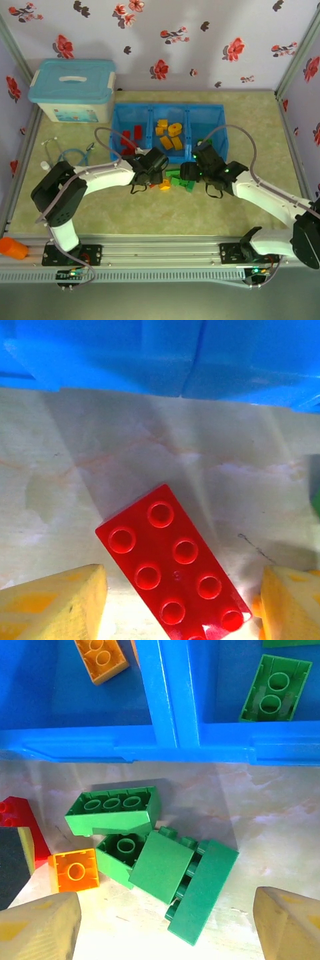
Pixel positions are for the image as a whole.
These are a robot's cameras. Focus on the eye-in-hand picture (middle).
Lining up the fingers on the red lego at (177, 563) means moving them 0.002 meters to the left and 0.001 meters down.
